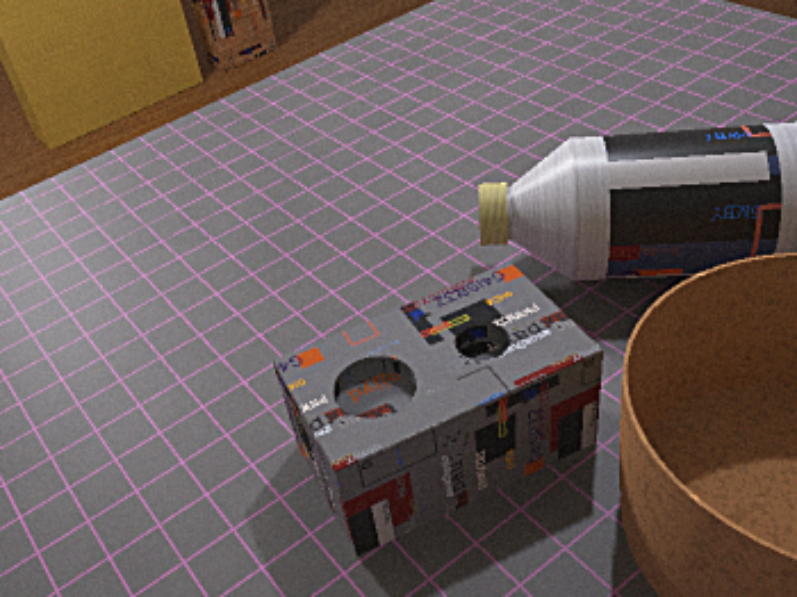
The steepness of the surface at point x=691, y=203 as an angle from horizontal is 54 deg.
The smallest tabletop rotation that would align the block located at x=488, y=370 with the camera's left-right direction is 27 deg.
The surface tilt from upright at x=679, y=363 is 4 deg.
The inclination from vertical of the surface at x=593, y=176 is 61 deg.
